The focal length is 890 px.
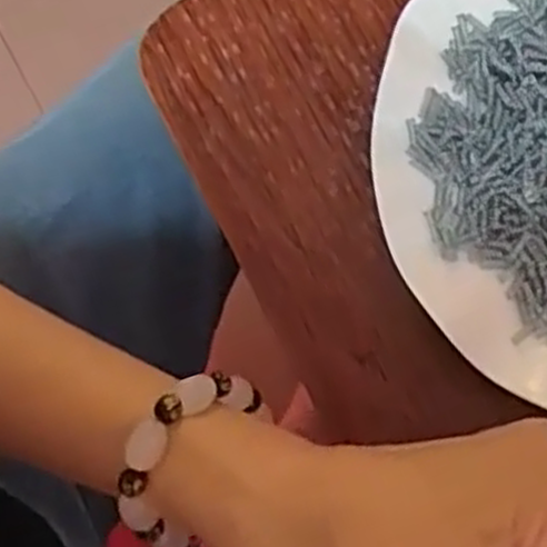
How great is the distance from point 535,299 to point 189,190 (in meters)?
0.216

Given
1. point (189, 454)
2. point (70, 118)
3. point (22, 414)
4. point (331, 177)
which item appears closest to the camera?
point (189, 454)

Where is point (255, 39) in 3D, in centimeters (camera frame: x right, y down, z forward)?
(-0.7, -9.2, 34.3)

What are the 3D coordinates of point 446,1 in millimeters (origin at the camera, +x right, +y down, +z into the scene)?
(63, -99, 311)

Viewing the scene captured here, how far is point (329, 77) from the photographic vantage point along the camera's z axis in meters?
0.340

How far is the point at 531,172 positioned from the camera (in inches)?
12.04

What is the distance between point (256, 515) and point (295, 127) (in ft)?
0.506

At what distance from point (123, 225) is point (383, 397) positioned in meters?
0.203

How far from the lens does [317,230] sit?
0.331 m

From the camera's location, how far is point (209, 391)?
26.6 centimetres

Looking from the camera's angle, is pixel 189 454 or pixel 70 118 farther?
pixel 70 118

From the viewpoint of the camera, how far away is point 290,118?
1.111ft

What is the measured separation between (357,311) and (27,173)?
0.730 ft

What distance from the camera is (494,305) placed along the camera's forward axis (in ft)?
0.980

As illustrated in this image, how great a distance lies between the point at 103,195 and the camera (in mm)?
459

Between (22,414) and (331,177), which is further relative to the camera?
(331,177)

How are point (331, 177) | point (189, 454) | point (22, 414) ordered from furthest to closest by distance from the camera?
point (331, 177) → point (22, 414) → point (189, 454)

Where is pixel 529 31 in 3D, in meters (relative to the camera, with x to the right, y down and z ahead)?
(0.094, -0.088, 0.310)

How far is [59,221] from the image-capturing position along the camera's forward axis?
46.1 centimetres

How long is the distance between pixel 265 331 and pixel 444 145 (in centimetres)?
20.9

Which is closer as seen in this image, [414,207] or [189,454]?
[189,454]

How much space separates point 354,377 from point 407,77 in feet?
0.354

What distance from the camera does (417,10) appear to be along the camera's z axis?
1.015 feet
